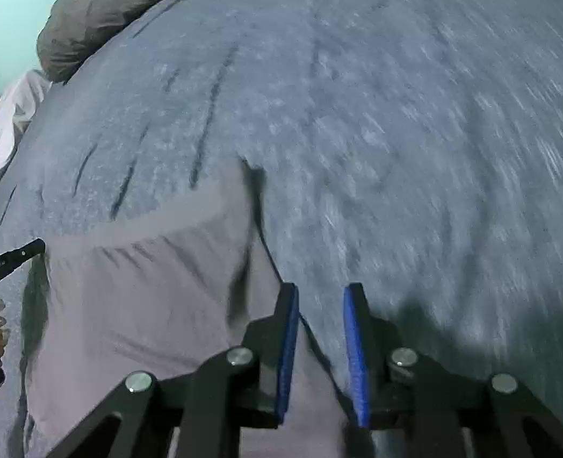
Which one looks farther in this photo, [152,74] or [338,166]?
[152,74]

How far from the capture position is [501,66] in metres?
0.167

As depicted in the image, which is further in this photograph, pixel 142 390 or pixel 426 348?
pixel 426 348

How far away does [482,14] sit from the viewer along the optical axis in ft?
0.625

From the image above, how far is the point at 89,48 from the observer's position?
0.787 meters

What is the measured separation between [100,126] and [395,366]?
54.0 centimetres

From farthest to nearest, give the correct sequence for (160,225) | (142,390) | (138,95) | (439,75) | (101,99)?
(101,99) > (138,95) > (160,225) > (439,75) > (142,390)

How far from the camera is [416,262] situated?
6.15 inches

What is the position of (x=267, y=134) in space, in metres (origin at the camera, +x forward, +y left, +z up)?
(0.248, 0.012, 0.073)

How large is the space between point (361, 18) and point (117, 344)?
1.192ft

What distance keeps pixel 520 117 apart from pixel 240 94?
0.780 feet

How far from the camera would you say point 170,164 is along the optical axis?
29.8cm

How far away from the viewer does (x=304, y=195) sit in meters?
0.207

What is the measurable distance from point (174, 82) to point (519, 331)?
439 millimetres

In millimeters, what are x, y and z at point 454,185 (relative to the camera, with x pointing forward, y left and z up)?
(159, -93, 23)

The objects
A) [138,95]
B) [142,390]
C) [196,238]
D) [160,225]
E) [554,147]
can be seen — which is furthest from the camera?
[138,95]

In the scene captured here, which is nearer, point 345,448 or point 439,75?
point 345,448

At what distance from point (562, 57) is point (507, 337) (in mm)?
192

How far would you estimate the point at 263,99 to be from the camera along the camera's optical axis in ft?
0.888

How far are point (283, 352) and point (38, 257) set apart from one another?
1.528ft

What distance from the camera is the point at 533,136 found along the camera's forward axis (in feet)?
0.467

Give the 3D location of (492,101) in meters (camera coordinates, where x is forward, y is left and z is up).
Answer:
(0.163, -0.129, 0.079)

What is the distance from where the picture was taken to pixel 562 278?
0.112m
